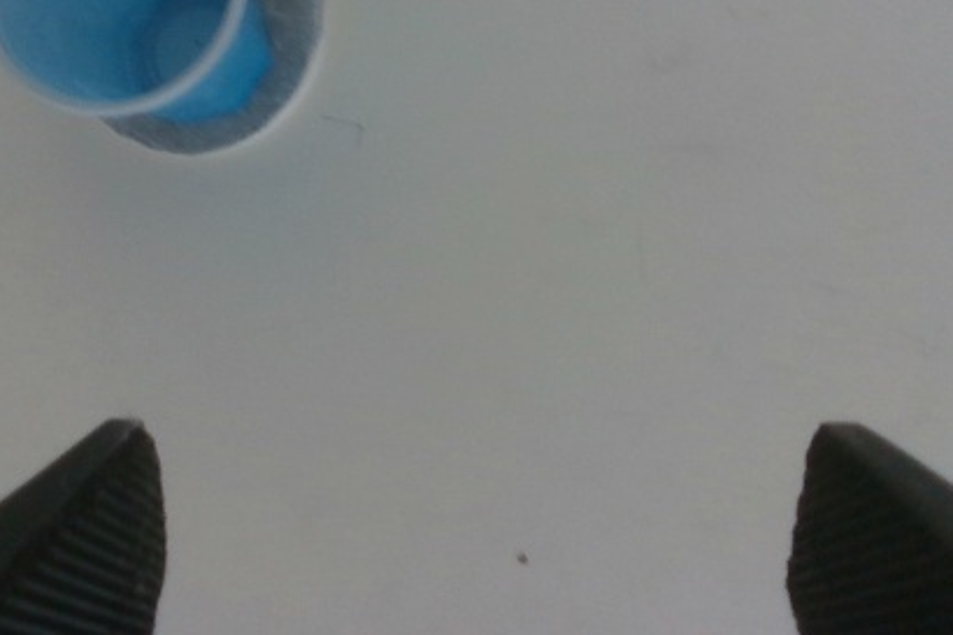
> Please find the distance between the small bright blue plastic cup and the gripper's fingertips. Tell me briefly.
Around 26.0 centimetres, I'd say.
